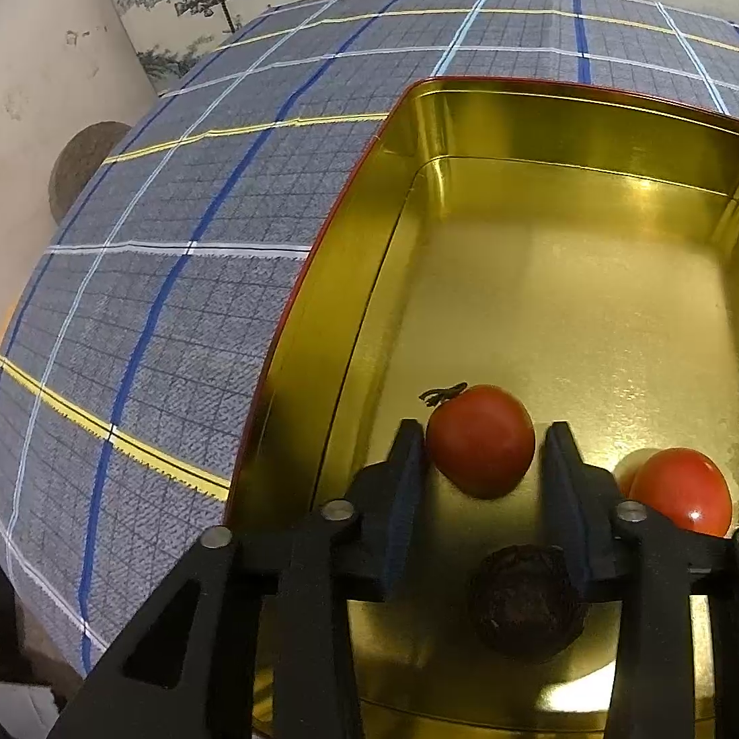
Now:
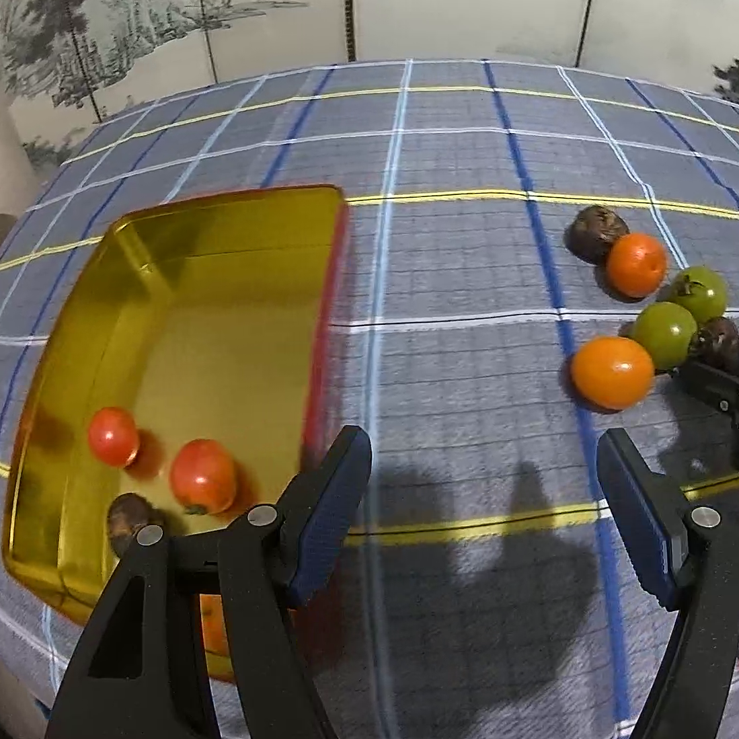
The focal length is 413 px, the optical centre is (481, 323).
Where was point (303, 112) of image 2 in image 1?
[577, 28]
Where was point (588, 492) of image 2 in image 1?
out of view
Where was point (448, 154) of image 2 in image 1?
out of view
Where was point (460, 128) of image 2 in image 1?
out of view
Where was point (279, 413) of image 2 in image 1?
[730, 407]
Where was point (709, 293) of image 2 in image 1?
out of view
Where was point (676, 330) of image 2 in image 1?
out of view
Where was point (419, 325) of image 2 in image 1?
out of view
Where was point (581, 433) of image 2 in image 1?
out of view
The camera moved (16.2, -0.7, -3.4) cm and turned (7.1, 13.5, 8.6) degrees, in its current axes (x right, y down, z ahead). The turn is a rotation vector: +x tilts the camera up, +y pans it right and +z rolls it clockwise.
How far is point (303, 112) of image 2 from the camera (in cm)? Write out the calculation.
In image 1: (577, 28)
Lens distortion: too large to triangulate
Depth by eye ≈ 36.6 cm
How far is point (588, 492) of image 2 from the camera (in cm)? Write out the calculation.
In image 1: out of view, so can't triangulate
Depth by eye ≈ 16.9 cm
